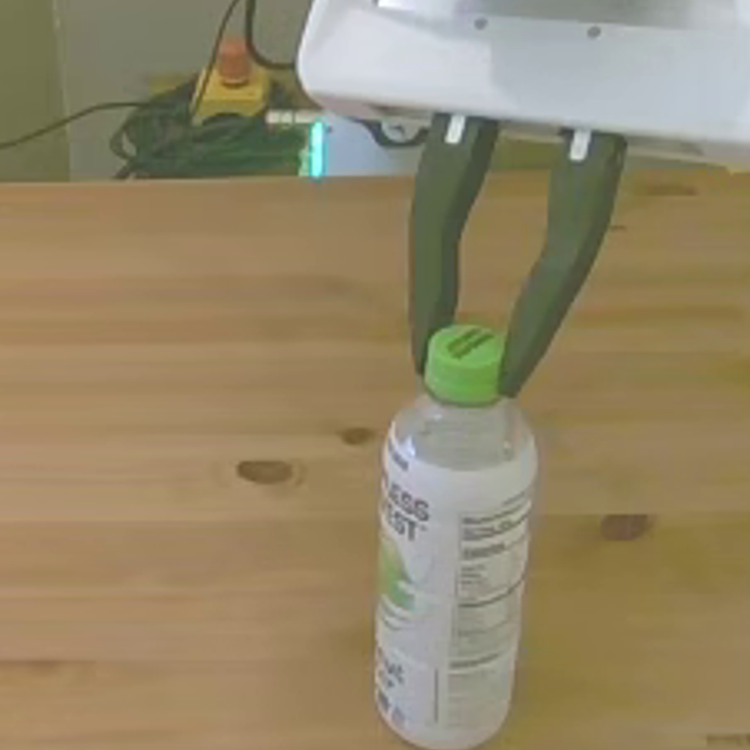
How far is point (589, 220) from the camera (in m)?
0.482
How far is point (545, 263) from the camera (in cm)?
47.6
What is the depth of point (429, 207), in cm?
50.5
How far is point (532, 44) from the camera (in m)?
0.489
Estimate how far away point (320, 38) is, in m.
0.538
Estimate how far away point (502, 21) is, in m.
0.498
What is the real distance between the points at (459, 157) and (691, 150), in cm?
8.4
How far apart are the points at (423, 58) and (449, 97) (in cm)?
2.1
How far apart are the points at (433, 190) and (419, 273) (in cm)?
3.3
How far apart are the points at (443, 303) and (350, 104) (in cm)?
9.9
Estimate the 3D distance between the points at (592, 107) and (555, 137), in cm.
1.8
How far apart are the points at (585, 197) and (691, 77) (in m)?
0.055
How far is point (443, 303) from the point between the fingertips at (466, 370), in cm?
2.7
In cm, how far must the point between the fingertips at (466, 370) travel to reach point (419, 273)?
4.1
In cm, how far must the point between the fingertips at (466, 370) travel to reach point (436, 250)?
4.7
